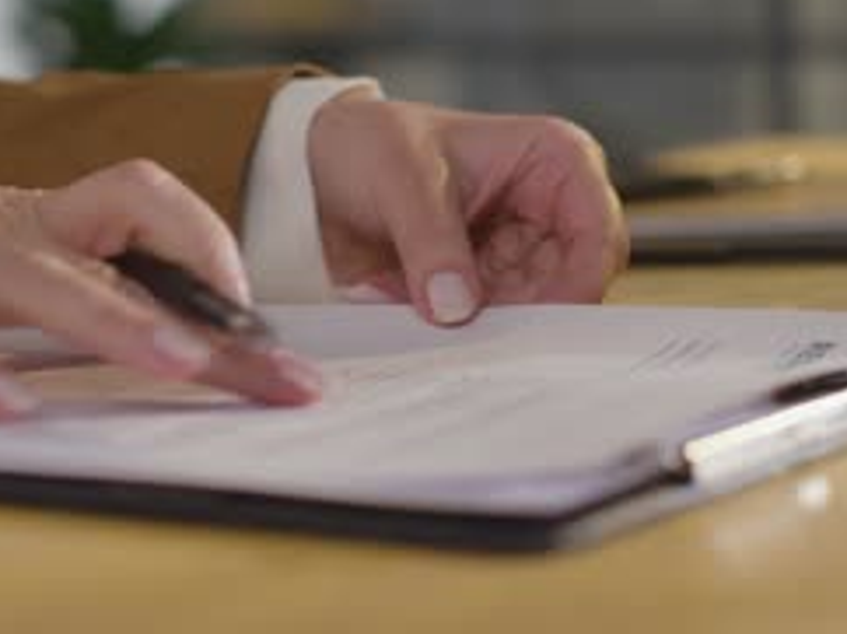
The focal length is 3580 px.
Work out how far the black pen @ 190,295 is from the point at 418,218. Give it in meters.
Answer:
0.28 meters
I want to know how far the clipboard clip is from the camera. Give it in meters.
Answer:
1.12 meters
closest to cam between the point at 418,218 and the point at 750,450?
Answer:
the point at 750,450
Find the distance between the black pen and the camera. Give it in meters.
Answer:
1.15 meters
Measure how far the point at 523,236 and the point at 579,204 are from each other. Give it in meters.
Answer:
0.04 meters
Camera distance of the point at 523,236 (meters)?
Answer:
1.50 meters
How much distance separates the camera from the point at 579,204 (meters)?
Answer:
1.47 meters
